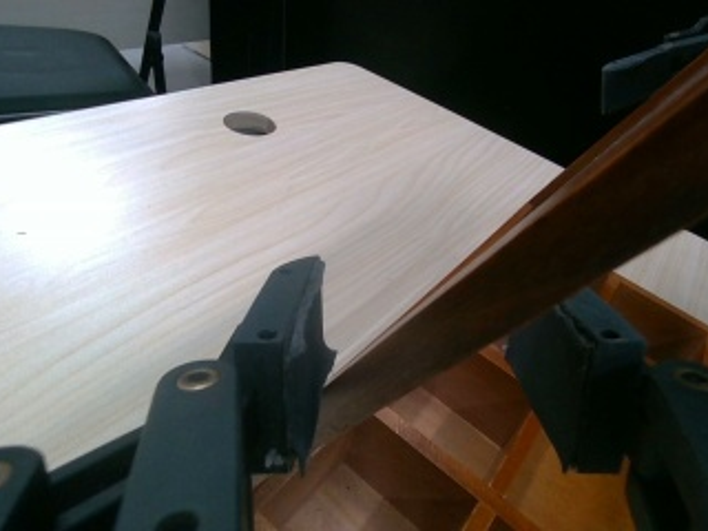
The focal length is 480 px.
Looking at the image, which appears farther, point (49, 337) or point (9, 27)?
point (9, 27)

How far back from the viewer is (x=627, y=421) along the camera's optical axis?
0.229 feet

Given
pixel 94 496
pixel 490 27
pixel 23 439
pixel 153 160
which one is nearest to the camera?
pixel 94 496

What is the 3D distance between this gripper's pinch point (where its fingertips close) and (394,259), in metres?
0.240

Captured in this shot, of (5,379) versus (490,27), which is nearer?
(5,379)

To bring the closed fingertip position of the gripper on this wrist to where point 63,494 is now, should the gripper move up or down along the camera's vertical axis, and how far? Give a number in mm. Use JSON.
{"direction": "down", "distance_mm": 21}

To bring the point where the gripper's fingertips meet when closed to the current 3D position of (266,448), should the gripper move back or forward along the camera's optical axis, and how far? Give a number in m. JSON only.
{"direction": "back", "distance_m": 0.035}

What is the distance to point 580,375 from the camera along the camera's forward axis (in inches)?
2.70

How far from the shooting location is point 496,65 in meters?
1.042

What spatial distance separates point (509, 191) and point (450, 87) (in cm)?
77.0

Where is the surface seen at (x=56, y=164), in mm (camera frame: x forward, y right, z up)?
(357, -217, 74)

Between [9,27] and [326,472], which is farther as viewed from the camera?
[9,27]

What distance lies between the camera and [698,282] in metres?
0.415

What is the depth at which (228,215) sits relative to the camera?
0.352m

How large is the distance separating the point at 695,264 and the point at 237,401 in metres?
0.501

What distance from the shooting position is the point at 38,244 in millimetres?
295

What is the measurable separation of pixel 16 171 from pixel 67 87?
27.58 inches

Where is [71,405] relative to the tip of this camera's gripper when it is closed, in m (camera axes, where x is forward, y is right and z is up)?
(0.111, -0.143, -0.057)

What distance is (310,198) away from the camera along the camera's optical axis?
39.1cm

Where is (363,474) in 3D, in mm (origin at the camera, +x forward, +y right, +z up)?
(220, 5, -96)

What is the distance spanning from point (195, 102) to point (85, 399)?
335mm

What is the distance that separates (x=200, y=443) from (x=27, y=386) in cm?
21.9

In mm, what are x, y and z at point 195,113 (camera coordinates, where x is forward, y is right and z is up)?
(458, -149, 143)

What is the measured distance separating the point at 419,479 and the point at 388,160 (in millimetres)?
334

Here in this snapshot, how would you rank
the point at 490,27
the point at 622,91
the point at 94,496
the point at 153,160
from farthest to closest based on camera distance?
1. the point at 490,27
2. the point at 153,160
3. the point at 622,91
4. the point at 94,496

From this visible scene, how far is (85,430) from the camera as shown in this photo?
0.712 ft

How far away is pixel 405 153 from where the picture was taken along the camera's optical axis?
0.486 meters
